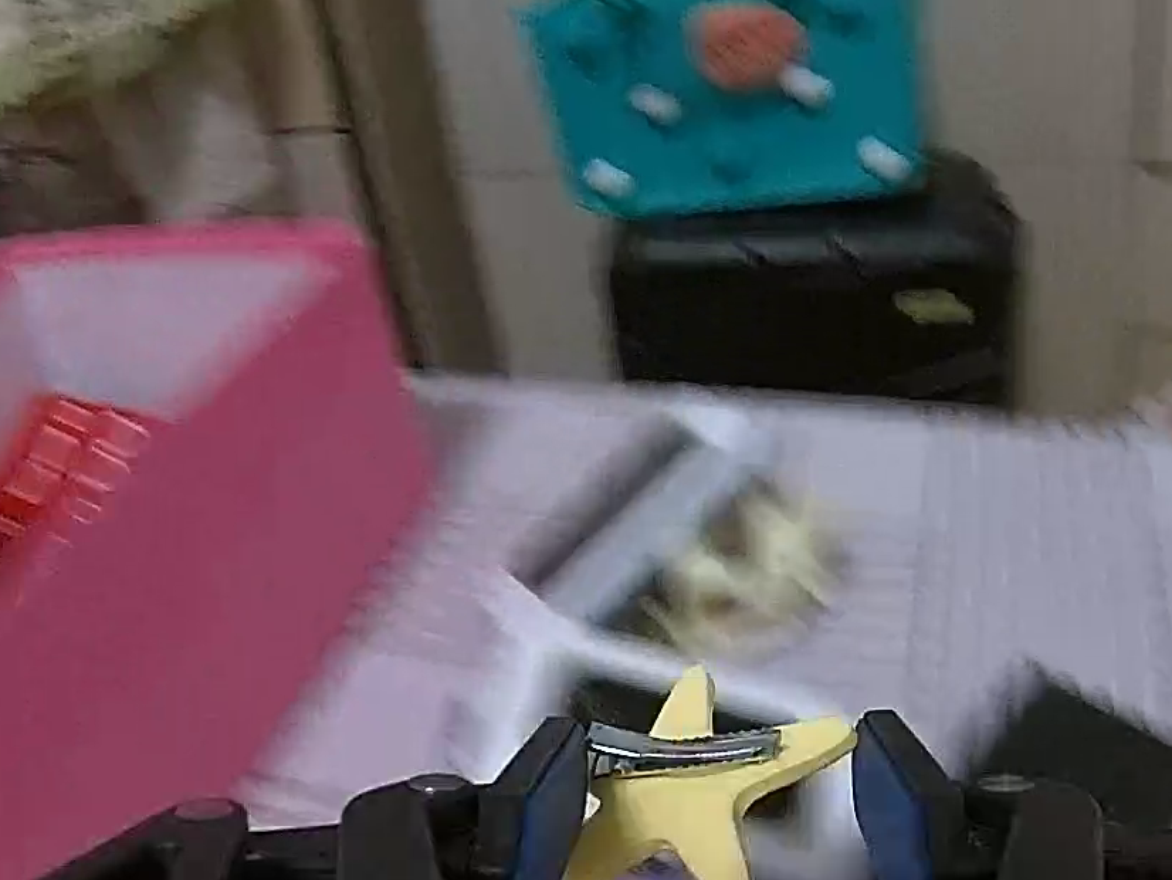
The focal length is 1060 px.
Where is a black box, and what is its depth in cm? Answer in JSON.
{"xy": [881, 298], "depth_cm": 82.6}
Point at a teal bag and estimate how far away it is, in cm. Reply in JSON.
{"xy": [715, 67], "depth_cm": 74.8}
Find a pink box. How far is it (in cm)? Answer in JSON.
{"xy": [117, 676], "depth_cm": 21.0}
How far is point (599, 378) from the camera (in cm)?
117.5
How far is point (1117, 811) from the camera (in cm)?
23.0
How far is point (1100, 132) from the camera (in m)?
0.91
